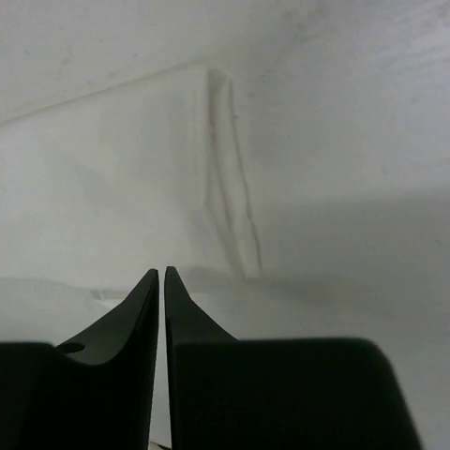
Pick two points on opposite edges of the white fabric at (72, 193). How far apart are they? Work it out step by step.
Physical span ≈ 12.3 cm
Edges: (58, 106), (88, 287)
Apparent span = √((88 − 58)² + (287 − 106)²) = 183 px
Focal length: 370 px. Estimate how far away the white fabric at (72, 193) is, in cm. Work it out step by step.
Depth = focal length × physical span / apparent span = 370 × 12.3 / 183 = 24.9 cm
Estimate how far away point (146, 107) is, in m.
0.200
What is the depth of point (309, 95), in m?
0.153
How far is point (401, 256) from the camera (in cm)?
14.6
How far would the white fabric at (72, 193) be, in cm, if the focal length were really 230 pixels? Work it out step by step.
Depth = focal length × physical span / apparent span = 230 × 12.3 / 183 = 15.5 cm
